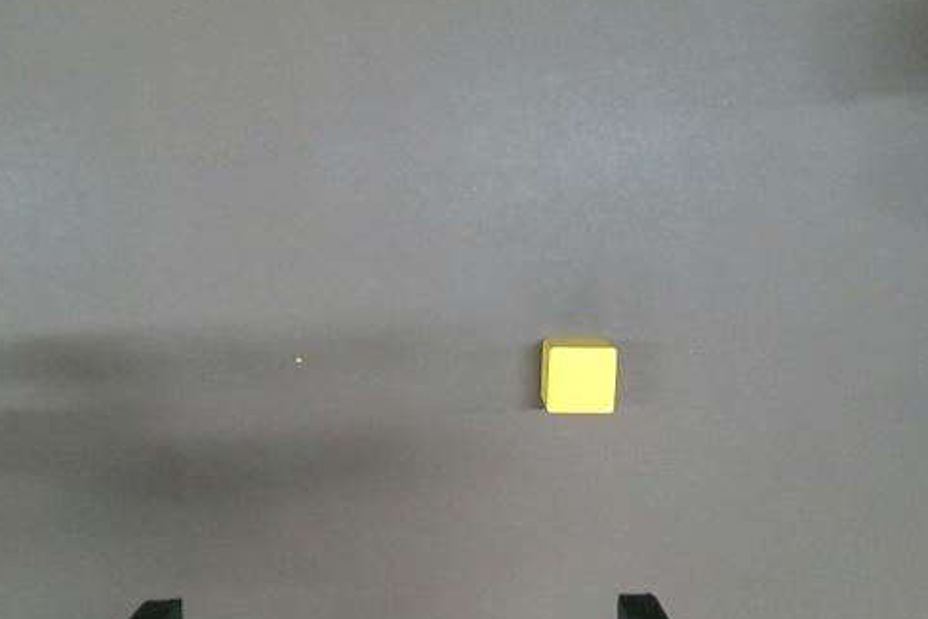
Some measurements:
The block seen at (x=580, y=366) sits 54.8 centimetres from the camera.
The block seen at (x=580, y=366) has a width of 5.5 centimetres.
